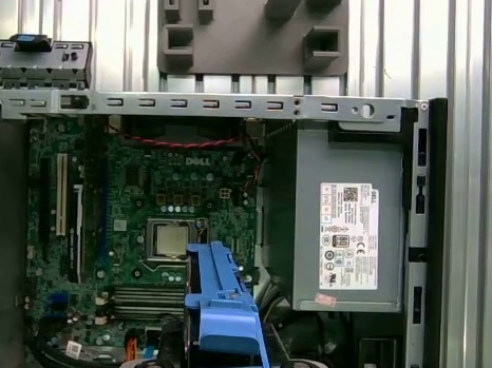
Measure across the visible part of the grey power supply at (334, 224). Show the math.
Real size ≈ 12.3 cm
Edges: (332, 309), (336, 140)
Size in the image = √((336 − 332)² + (309 − 140)²) = 169 px
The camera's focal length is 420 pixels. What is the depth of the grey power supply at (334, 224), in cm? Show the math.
Distance from the camera = focal length × real size ÷ size in the image = 420 × 12.3 ÷ 169 = 30.6 cm
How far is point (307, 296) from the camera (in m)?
0.302
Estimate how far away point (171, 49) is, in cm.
43.6
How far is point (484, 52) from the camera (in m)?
0.460
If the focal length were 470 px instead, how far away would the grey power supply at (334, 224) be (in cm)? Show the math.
Distance from the camera = focal length × real size ÷ size in the image = 470 × 12.3 ÷ 169 = 34.2 cm
